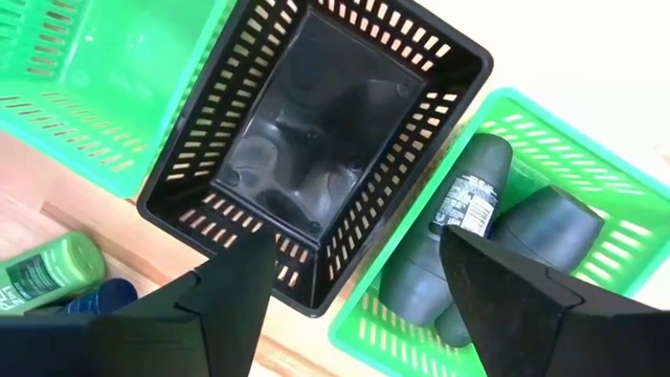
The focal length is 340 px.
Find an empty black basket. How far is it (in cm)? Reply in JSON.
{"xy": [313, 147], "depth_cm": 21.4}
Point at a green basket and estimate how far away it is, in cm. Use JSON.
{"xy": [514, 157], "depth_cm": 20.5}
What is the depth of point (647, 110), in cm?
19.7
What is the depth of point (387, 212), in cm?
16.7
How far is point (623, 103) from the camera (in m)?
0.198
